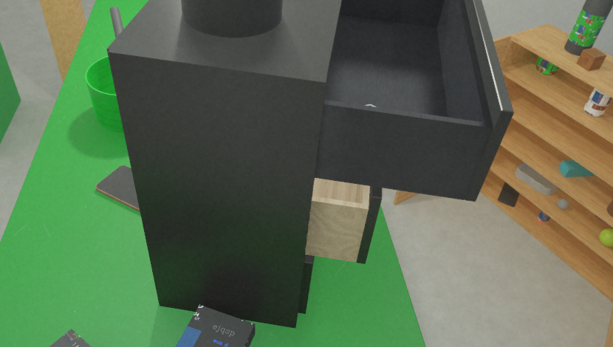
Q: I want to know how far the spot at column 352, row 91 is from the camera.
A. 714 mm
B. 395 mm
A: A.
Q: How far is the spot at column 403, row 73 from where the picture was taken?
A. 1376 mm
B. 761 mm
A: B.
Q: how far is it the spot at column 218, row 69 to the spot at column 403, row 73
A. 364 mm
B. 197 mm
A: A.
